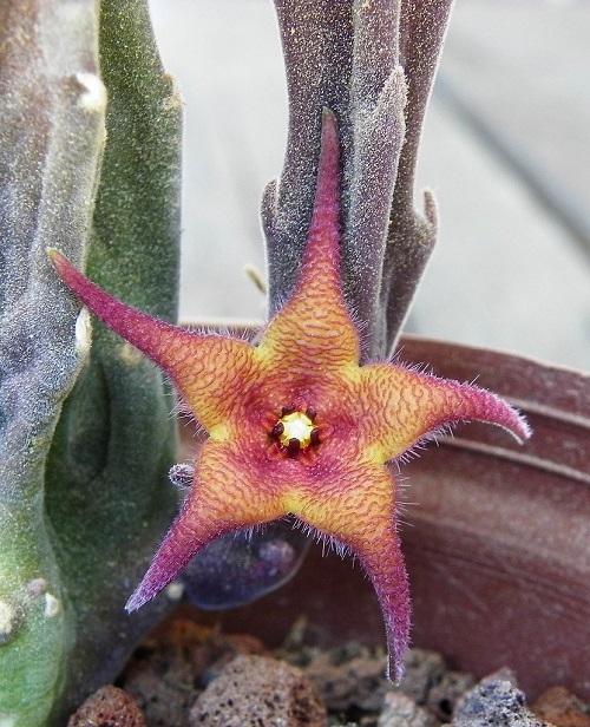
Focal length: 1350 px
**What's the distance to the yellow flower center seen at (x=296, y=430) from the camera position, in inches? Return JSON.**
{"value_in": 5.1}

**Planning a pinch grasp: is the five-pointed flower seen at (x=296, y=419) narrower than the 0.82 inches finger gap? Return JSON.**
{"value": false}

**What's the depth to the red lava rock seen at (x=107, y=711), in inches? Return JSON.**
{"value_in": 5.6}

